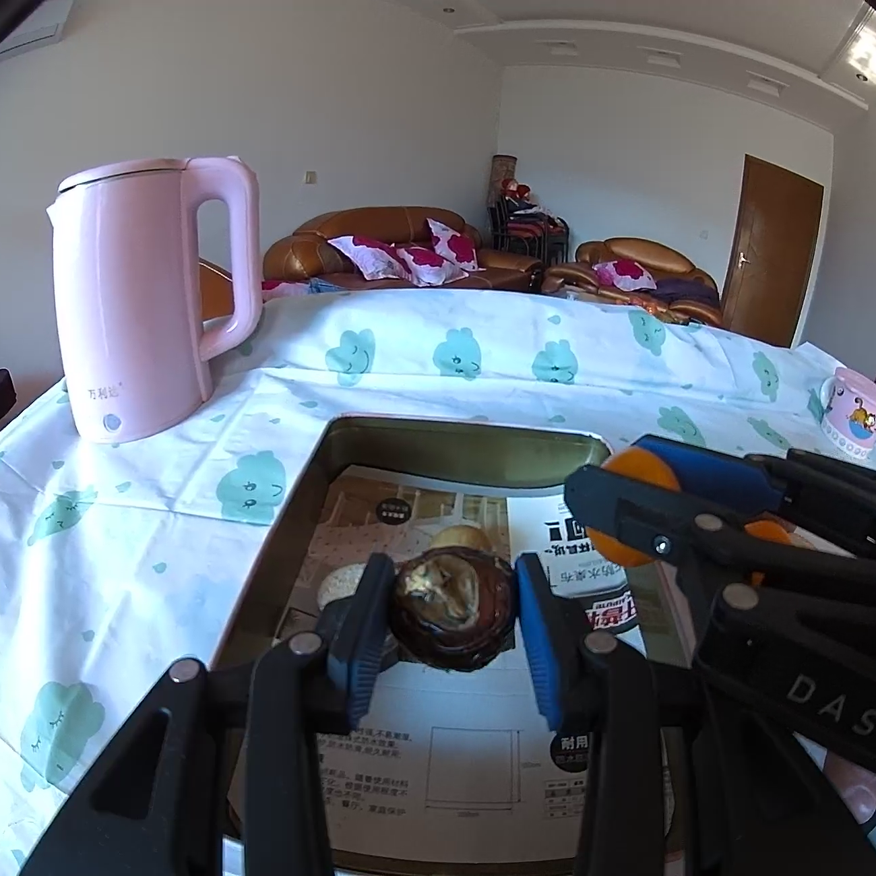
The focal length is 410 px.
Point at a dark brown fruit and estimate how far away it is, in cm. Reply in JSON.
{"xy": [455, 600], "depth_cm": 10.2}
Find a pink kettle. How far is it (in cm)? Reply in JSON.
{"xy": [137, 348], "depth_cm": 23.2}
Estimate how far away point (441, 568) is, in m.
0.107
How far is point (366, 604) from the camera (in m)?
0.091
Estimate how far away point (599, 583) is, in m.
0.182
